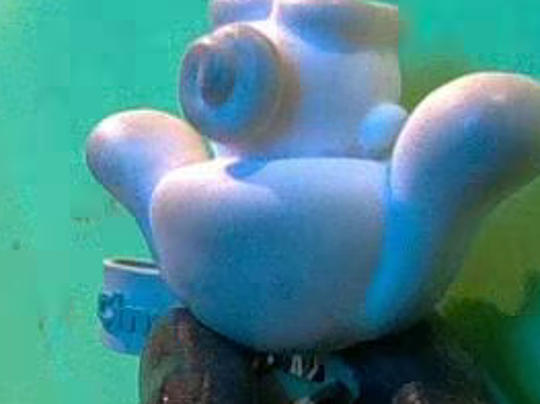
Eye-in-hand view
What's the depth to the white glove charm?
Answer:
8.3 centimeters.
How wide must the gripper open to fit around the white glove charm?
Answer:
3.6 centimeters.
